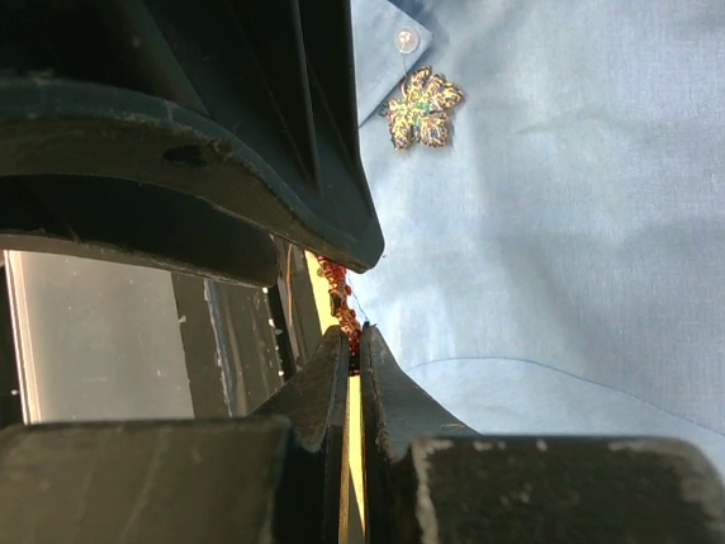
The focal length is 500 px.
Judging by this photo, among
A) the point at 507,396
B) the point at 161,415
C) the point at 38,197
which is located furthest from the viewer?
the point at 161,415

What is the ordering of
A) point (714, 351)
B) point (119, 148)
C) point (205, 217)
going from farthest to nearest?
point (714, 351) > point (205, 217) > point (119, 148)

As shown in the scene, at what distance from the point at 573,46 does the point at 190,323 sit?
31.9cm

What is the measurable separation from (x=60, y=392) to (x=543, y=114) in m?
0.611

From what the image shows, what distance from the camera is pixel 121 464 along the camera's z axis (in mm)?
32

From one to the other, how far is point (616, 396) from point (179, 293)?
32.3 cm

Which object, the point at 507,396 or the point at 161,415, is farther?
the point at 161,415

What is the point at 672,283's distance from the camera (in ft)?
0.579

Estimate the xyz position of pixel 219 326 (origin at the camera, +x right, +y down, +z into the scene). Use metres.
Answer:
(-0.105, 0.040, 0.367)

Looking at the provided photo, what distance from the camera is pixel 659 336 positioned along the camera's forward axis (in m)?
0.180

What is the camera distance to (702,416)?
172 mm

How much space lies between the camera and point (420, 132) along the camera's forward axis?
9.54 inches

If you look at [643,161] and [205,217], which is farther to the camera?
[643,161]

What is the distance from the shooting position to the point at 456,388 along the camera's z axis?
23.8 cm

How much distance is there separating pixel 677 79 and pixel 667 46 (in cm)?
1.2

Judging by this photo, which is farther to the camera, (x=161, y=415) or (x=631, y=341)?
(x=161, y=415)

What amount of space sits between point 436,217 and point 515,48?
80 mm

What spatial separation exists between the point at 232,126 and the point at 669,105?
0.519ft

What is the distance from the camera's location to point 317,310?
0.312 metres

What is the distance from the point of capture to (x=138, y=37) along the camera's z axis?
0.205 ft

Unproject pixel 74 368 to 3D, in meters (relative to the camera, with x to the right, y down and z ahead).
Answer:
(-0.322, 0.108, 0.550)

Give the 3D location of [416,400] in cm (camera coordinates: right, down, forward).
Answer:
(1.0, 2.3, 8.9)

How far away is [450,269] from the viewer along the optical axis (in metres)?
0.237
